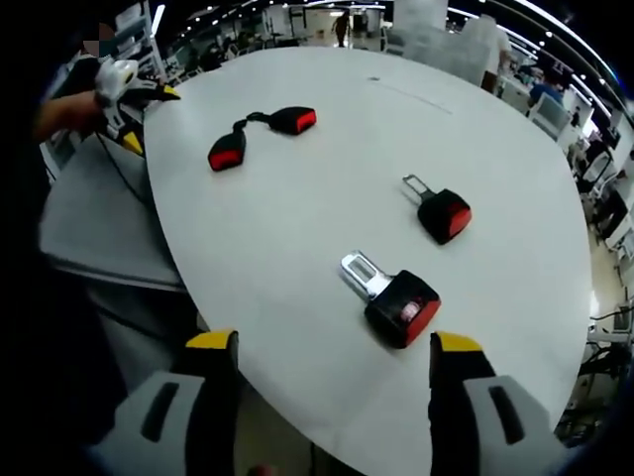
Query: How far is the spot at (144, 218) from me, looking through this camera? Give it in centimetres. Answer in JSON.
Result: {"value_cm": 24.1}
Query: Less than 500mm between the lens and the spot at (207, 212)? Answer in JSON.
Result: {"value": true}
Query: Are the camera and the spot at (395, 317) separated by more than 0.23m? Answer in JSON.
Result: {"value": false}
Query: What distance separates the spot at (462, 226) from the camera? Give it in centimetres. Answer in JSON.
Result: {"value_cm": 18.2}
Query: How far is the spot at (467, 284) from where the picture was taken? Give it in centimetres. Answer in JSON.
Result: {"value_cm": 16.9}
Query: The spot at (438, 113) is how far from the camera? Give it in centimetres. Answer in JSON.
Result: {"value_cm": 34.6}
